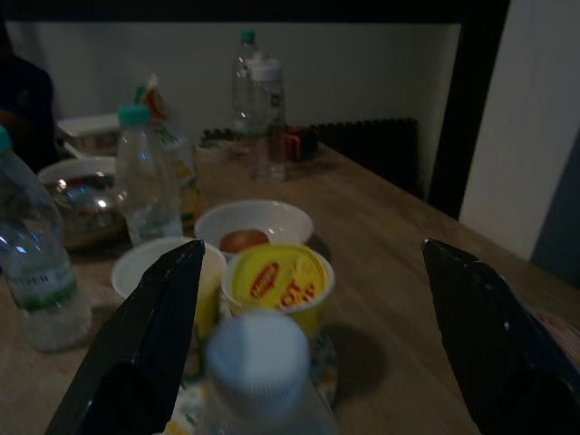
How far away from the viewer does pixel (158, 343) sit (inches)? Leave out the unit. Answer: 2.9
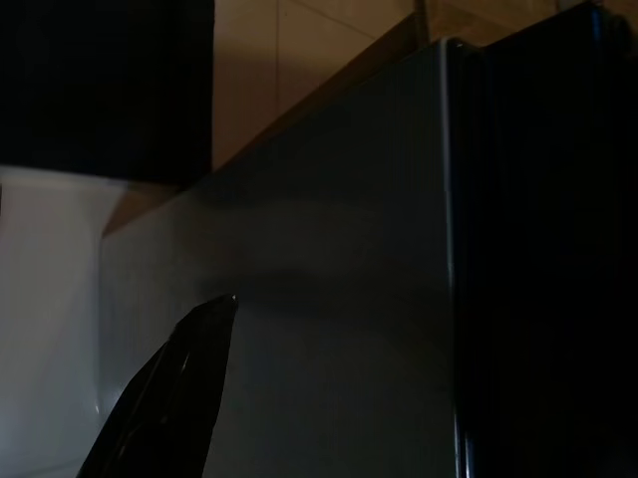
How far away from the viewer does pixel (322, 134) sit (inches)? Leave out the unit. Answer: 6.0
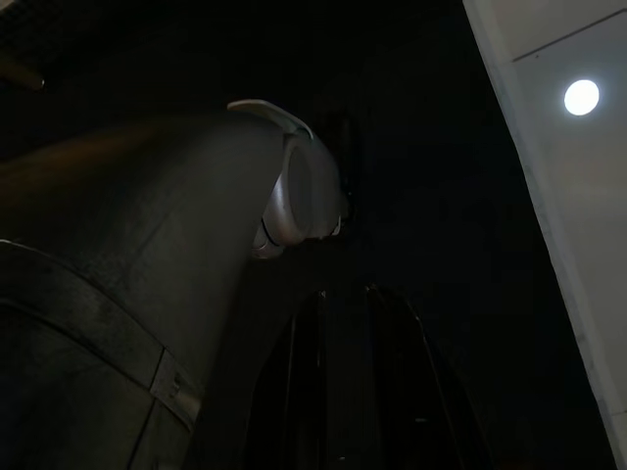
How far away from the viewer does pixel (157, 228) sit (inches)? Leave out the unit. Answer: 4.6
